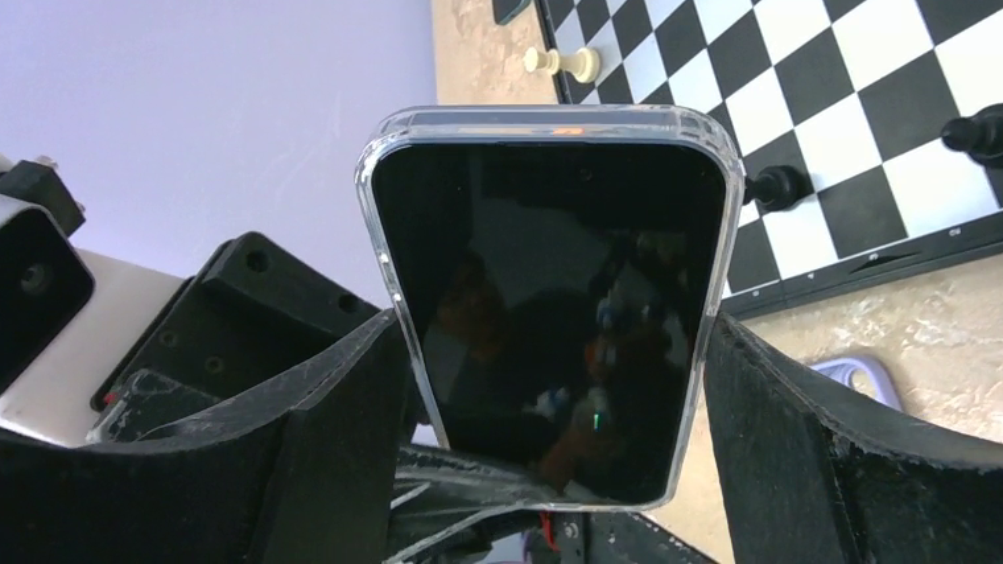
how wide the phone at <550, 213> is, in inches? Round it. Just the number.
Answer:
3
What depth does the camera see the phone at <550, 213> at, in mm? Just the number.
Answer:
112
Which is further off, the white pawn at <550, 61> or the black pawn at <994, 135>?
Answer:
white pawn
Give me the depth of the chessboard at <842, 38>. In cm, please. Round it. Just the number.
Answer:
26
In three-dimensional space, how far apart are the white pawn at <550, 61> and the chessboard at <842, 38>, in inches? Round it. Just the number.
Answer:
8
